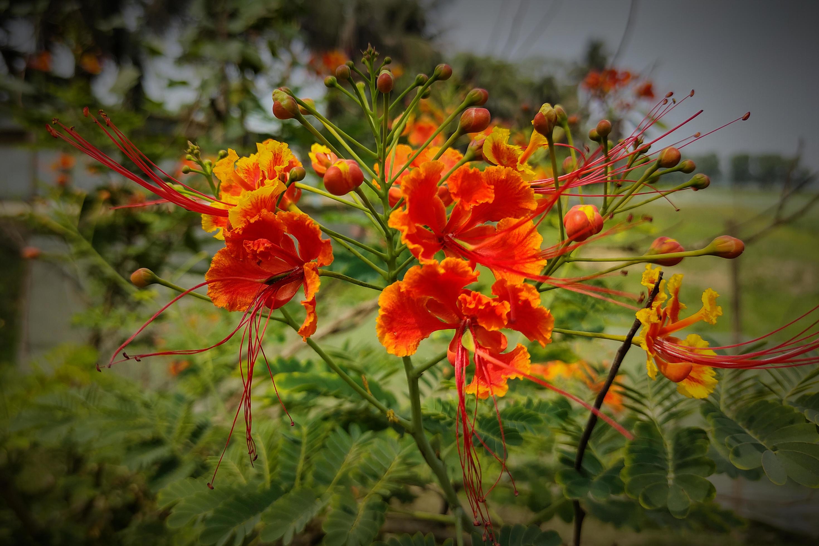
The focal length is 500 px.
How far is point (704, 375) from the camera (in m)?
0.14
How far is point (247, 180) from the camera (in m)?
0.15
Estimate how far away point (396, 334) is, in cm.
13.4
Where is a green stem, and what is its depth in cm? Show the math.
Position in the image: (426, 446)
Edge pixels: (403, 358), (467, 525)
Span in pixels = sqrt((467 - 403)^2 + (525 - 358)^2) = 179 px
True span ≈ 5.7 cm
Distance from the camera = focal length * true span / span in pixels = 500 * 5.7 / 179 = 15.9 cm
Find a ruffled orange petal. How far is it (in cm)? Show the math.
Position in the image: (404, 320)
Edge pixels: (393, 282), (414, 353)
Span in pixels = sqrt((414 - 393)^2 + (353 - 282)^2) = 74 px
True span ≈ 2.0 cm
Distance from the camera = focal length * true span / span in pixels = 500 * 2.0 / 74 = 13.5 cm
